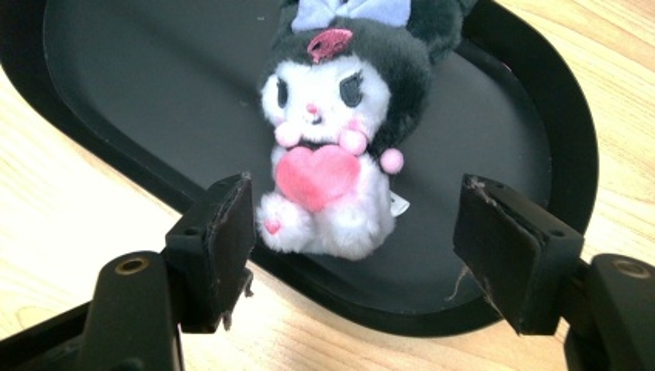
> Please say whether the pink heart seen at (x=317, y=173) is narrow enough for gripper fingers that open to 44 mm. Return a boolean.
true
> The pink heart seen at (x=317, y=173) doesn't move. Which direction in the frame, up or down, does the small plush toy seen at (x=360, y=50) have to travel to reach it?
down
